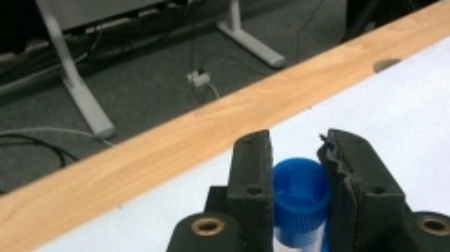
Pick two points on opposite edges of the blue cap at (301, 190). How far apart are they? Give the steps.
Actual size ≈ 2.0 cm
Endpoints: (301, 159), (301, 245)
Size in the image = 245 − 159 = 86 px
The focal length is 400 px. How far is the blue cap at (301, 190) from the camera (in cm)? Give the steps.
Depth = focal length × actual size / size in the image = 400 × 2.0 / 86 = 9.3 cm
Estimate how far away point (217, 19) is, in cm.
200.7
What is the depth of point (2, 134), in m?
1.404
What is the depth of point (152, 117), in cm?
142.0
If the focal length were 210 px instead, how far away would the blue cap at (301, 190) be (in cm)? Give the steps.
Depth = focal length × actual size / size in the image = 210 × 2.0 / 86 = 4.9 cm
